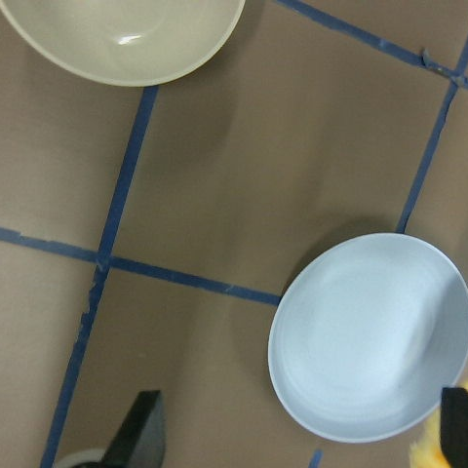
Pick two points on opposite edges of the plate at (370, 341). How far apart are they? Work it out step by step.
Actual span ≈ 19.7 cm
Opposite edges: (300, 425), (438, 250)
Span in pixels = √((438 - 300)² + (425 - 250)²) = 223 px
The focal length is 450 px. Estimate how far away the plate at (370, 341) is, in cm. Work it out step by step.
Distance from the camera = focal length · actual span / span in pixels = 450 · 19.7 / 223 = 39.8 cm
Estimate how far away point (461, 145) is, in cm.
41.6
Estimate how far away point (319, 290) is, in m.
0.405
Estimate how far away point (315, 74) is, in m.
0.371
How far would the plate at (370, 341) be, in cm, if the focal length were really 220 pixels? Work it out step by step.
Distance from the camera = focal length · actual span / span in pixels = 220 · 19.7 / 223 = 19.4 cm
